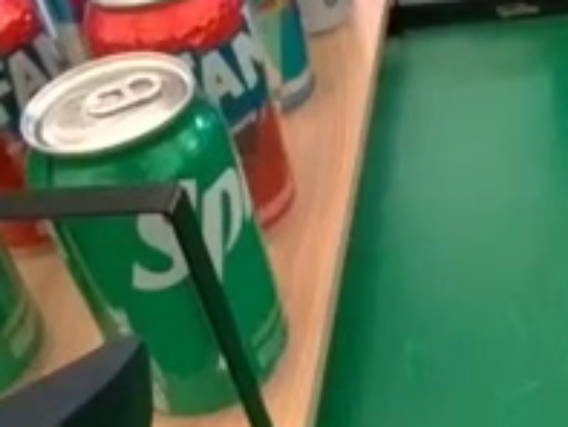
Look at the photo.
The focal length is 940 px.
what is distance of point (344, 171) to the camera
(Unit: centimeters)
44.4 cm

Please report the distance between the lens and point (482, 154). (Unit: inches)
19.8 in

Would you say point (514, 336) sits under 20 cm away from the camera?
no

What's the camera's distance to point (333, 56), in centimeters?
52.9 cm

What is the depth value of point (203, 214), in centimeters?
28.7 cm

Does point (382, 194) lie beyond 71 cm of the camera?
no

